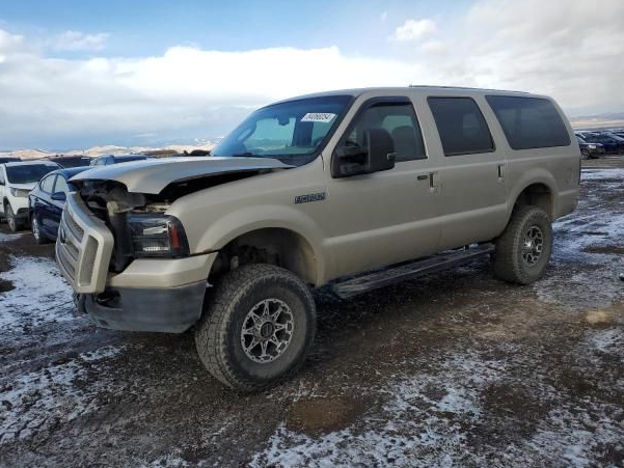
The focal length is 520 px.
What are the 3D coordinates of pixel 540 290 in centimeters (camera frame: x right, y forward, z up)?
(240, 555, -59)

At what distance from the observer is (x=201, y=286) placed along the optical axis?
3.18 m

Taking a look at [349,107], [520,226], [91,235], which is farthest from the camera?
[520,226]

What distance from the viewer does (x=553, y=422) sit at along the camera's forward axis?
2966 millimetres

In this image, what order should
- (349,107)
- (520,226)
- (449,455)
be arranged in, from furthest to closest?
(520,226) → (349,107) → (449,455)

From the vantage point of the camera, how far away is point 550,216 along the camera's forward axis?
6.05 m

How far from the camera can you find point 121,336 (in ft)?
15.1

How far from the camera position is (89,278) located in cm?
324

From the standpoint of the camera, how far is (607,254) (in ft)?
22.9

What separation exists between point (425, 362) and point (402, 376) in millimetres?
296

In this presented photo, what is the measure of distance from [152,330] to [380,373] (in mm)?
1584

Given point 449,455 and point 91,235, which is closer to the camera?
point 449,455

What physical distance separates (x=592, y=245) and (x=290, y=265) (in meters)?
5.53

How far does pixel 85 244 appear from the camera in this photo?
323 centimetres

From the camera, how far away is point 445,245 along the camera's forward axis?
4844 millimetres

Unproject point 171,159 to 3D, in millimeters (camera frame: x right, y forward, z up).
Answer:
(-1030, 3844, 549)

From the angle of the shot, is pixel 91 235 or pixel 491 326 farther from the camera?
pixel 491 326

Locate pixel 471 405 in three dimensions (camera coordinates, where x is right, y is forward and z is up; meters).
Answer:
(0.97, 3.18, -1.04)

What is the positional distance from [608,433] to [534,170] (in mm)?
3390

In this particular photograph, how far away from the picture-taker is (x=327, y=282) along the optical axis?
4.04 meters

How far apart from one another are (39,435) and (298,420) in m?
1.50

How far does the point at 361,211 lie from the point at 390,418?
5.20 ft

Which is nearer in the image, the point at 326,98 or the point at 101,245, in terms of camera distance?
the point at 101,245
